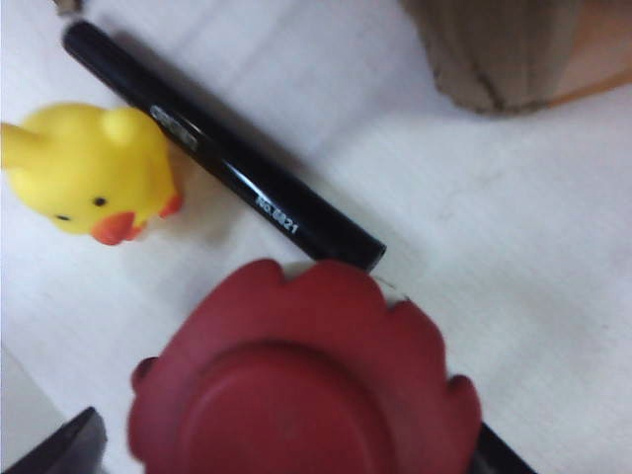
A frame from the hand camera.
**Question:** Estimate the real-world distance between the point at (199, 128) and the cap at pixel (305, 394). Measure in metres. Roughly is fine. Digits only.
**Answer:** 0.10

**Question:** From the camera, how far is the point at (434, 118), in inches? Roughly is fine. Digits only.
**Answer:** 6

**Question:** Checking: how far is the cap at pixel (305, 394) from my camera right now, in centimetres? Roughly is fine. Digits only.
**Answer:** 7

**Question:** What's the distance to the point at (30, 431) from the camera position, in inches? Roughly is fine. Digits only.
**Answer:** 6

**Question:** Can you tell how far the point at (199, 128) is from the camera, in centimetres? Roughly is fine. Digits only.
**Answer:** 14

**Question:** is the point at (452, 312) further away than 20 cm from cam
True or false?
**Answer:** false

